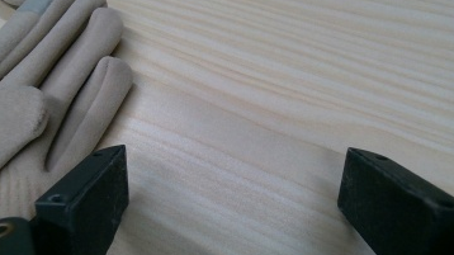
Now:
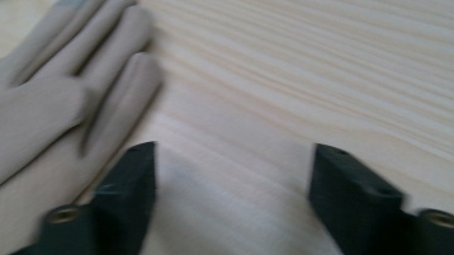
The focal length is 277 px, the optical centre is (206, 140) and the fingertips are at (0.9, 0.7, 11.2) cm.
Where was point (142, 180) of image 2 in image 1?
[97, 188]
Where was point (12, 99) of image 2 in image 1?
out of view
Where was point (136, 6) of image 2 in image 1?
[104, 8]
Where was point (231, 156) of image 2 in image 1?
[209, 159]
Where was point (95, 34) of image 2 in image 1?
[60, 40]
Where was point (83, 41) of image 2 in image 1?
[45, 47]
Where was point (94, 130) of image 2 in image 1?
[60, 139]
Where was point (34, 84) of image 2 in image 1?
out of view
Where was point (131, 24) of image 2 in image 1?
[99, 27]
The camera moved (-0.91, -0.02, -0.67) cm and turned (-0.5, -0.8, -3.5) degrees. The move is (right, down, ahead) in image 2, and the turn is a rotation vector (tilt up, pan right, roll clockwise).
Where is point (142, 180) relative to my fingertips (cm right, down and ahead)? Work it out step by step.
Match in image 1: (97, 188)
Lens distortion: small
With the camera's turn undone = (97, 188) rotated by (0.5, 0.8, 3.5) degrees = (99, 179)
Shift in x = 99 - 142 = -43 px
Pixels from centre = 99 - 206 = -107 px
Depth = (focal length * move right - pixels from centre * move ahead) / shift = (277 * (-0.91) - (-107) * (-0.67)) / (-43) = (-252.07 - 71.69) / (-43) = -323.76 / (-43) = 7.5 cm
Right of the camera = (x - centre x) * depth / focal length = (142 - 206) * 7.5 / 277 = -1.7 cm
Down from the camera = (y - centre y) * depth / focal length = (180 - 140) * 7.5 / 277 = 1.1 cm
Offset = (right, down, depth) - fingertips = (-1.7, 1.1, 7.5) - (0.9, 0.7, 11.2) = (-2.6, 0.4, -3.7) cm
If I closed now, would that point be between the fingertips? maybe
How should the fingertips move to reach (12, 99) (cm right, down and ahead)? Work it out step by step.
Match in image 1: out of view, so can't triangulate
Depth ≈ 11.9 cm
Right of the camera = (x - centre x) * depth / focal length = (12 - 206) * 11.9 / 277 = -8.3 cm
Down from the camera = (y - centre y) * depth / focal length = (99 - 140) * 11.9 / 277 = -1.8 cm
Offset = (right, down, depth) - fingertips = (-8.3, -1.8, 11.9) - (0.9, 0.7, 11.2) = (-9.2, -2.5, 0.7) cm
If I closed now, would that point be between the fingertips? no
